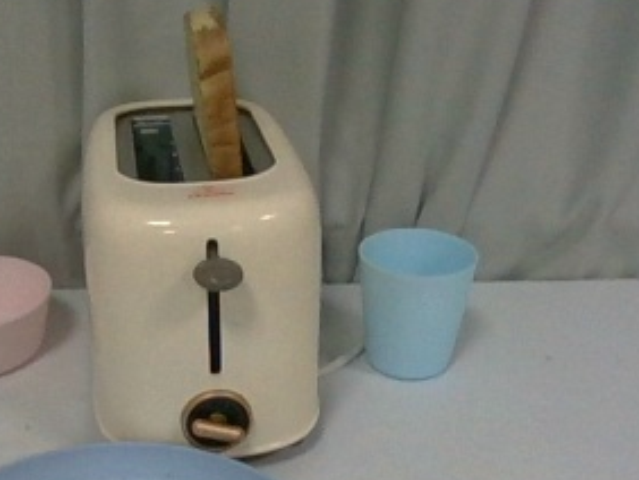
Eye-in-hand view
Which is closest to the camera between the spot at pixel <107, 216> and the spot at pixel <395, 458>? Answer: the spot at pixel <107, 216>
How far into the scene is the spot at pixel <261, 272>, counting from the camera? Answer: 471 mm
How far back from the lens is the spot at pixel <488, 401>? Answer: 604 mm
